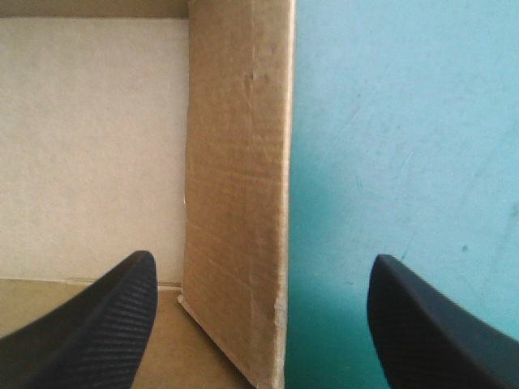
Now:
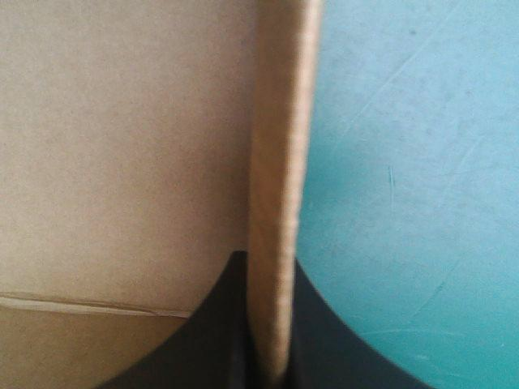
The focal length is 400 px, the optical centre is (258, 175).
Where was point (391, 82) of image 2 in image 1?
[350, 124]
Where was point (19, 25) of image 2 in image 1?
[132, 109]
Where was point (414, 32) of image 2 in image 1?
[360, 95]
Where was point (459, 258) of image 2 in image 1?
[412, 234]
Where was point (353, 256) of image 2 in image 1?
[341, 238]
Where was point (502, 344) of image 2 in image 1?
[456, 298]
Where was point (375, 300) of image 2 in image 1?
[361, 269]
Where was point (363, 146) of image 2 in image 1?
[339, 164]
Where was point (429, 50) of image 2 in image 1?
[370, 104]
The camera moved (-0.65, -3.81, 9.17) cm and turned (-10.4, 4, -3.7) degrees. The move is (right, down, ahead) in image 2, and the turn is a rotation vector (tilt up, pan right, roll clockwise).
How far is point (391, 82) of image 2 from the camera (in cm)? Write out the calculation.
Same point in image 1: (350, 124)
Lens distortion: small
Corrected for the turn = (350, 124) rotated by (10.4, -4, 3.7) degrees = (330, 54)
Parallax in x = 330 - 391 = -61 px
Pixels from centre = 330 - 258 = 72 px
Depth = (focal length * move right - pixels from centre * move ahead) / parallax = (400 * (-0.65) - 72 * 9.17) / (-61) = (-260 - 660.24) / (-61) = -920.24 / (-61) = 15.1 cm
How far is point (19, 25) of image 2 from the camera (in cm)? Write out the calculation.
Same point in image 1: (132, 109)
Lens distortion: small
Corrected for the turn = (132, 109) rotated by (10.4, -4, 3.7) degrees = (100, 19)
Parallax in x = 100 - 19 = 81 px
Pixels from centre = 100 - 258 = -158 px
Depth = (focal length * move right - pixels from centre * move ahead) / parallax = (400 * (-0.65) - (-158) * 9.17) / 81 = (-260 - (-1448.86)) / 81 = 1188.86 / 81 = 14.7 cm
